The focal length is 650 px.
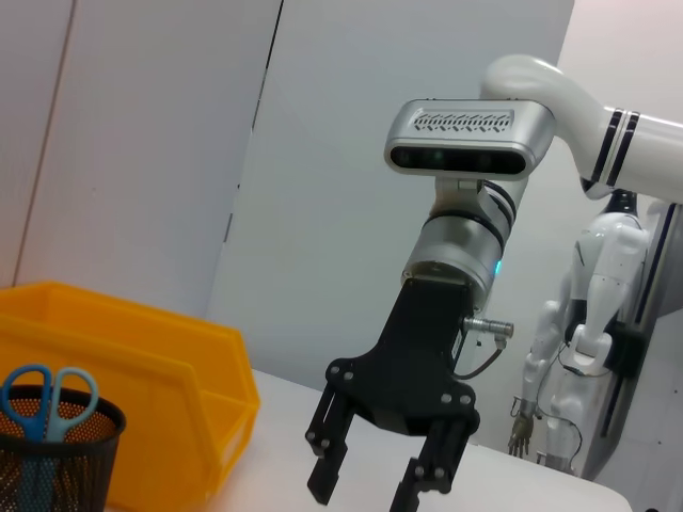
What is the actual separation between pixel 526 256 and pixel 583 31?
85.5 cm

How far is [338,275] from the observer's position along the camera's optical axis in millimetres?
927

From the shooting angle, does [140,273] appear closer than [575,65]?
Yes

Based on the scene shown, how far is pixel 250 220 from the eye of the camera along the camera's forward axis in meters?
0.930

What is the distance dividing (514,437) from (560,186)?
0.964 metres

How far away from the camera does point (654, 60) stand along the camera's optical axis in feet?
7.862

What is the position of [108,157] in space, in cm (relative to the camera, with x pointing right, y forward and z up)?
(-21.7, 62.8, 9.7)

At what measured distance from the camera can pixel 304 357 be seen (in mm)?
942

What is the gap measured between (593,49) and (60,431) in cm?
247.8

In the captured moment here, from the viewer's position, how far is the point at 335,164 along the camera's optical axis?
0.911 m

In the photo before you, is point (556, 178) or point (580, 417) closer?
point (580, 417)

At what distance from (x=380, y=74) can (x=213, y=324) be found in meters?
0.474

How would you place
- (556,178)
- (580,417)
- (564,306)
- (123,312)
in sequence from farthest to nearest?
(556,178) → (564,306) → (580,417) → (123,312)

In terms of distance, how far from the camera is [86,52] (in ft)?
1.832

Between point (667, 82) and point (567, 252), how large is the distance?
2.326 ft

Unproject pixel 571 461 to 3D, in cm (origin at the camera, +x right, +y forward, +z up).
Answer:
(64.8, 179.7, -55.7)

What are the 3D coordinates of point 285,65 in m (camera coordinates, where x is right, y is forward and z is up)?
(-0.068, 0.904, 0.268)

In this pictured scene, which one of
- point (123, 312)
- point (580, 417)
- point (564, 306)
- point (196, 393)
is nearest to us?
point (196, 393)

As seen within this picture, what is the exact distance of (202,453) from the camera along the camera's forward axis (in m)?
0.457

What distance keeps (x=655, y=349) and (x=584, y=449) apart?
1.159 ft

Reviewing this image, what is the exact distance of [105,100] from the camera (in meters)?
0.600

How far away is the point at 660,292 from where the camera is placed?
6.218 feet

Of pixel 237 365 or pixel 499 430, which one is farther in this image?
pixel 499 430
